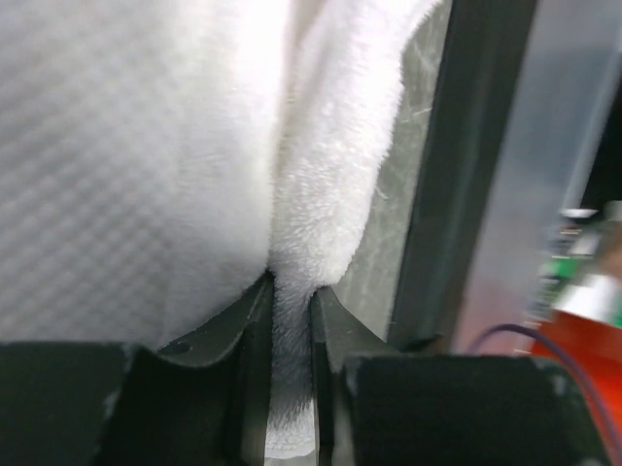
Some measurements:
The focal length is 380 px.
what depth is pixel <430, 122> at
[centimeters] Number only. 21.7
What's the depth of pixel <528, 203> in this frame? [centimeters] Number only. 41.3
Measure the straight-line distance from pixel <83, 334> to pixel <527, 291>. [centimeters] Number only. 61.0
